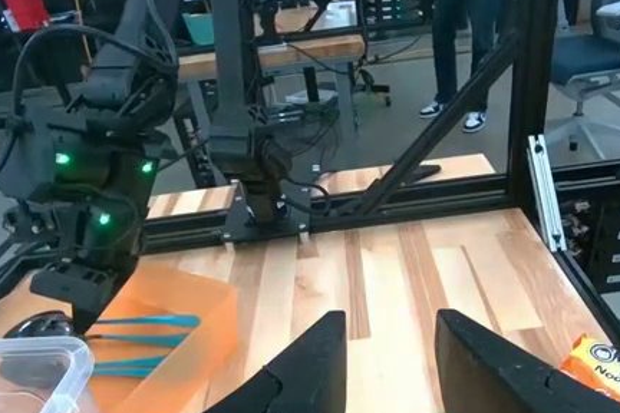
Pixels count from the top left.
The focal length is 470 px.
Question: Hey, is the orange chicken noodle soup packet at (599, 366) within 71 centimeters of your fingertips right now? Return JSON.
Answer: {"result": true}

